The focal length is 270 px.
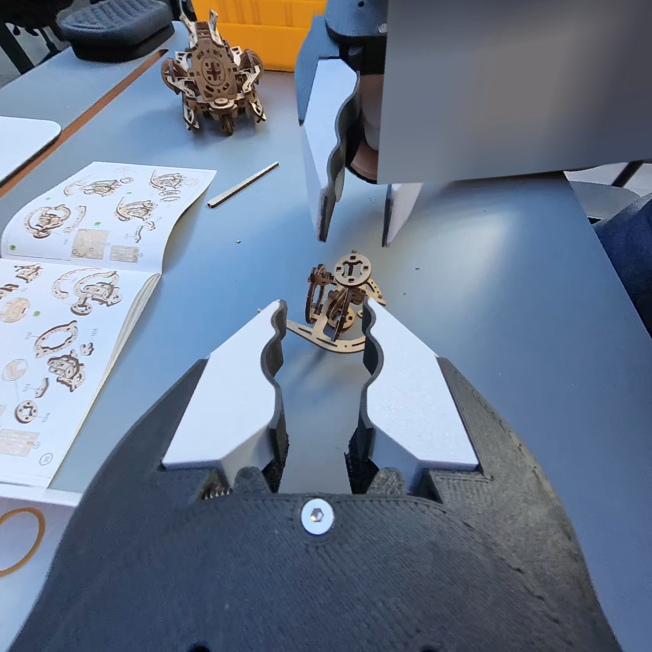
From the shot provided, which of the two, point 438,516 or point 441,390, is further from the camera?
point 441,390

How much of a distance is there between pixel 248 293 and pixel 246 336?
4.79 inches

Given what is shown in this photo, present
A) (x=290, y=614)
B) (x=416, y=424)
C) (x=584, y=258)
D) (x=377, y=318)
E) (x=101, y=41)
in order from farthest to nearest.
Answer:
(x=101, y=41), (x=584, y=258), (x=377, y=318), (x=416, y=424), (x=290, y=614)

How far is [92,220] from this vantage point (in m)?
0.24

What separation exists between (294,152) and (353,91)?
193mm

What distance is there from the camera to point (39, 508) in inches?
5.72

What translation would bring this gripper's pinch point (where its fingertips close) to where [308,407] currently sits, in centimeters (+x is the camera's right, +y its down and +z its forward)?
(-1.0, 6.6, 2.2)

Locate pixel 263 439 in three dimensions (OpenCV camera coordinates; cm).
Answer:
(-1.6, 2.9, 7.0)

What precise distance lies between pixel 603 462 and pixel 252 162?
0.39 m

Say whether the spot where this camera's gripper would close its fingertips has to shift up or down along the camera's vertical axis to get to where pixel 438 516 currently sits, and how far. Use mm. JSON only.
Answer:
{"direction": "down", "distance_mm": 49}

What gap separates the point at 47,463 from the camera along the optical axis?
155 mm

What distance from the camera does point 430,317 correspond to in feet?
0.69

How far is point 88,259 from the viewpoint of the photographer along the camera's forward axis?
229mm

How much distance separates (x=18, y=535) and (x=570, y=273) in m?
0.40

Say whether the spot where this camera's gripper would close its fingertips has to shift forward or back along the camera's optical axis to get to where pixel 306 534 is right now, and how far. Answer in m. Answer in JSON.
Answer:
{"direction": "back", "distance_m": 0.105}

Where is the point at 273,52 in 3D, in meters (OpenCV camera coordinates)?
(-0.079, -0.416, 0.416)

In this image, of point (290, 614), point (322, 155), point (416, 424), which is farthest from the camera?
point (322, 155)

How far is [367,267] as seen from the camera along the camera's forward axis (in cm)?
15.6

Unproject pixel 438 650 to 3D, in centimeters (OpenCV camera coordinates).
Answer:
(1.5, 4.4, 3.7)

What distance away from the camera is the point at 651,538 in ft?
0.46

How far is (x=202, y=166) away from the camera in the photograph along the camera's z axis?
12.01 inches

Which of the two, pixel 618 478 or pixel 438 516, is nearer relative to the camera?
pixel 438 516

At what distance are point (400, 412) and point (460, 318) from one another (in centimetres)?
16.0

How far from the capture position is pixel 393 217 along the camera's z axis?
0.14 m

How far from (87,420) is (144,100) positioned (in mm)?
448

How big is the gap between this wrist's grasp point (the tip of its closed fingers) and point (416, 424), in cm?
9.4

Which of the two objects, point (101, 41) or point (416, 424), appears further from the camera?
point (101, 41)
